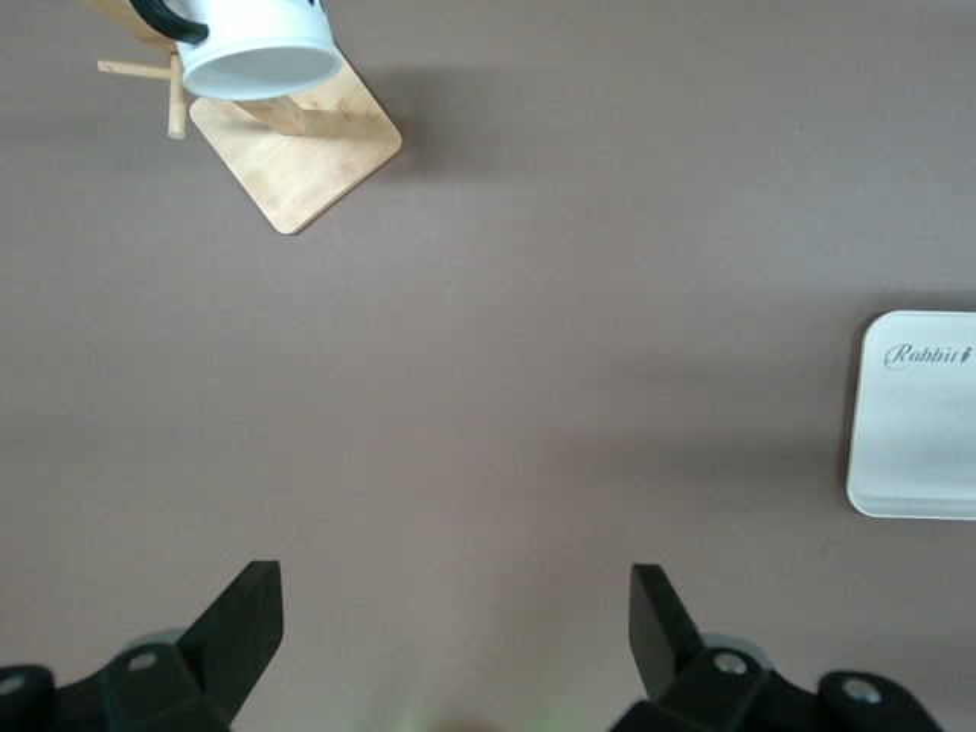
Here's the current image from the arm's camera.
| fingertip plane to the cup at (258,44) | 0.172 meters. |
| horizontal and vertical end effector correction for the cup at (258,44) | 0.116 meters to the left; 0.225 meters up. |
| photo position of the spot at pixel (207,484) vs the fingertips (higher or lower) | Higher. |
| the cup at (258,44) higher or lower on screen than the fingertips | Higher. |
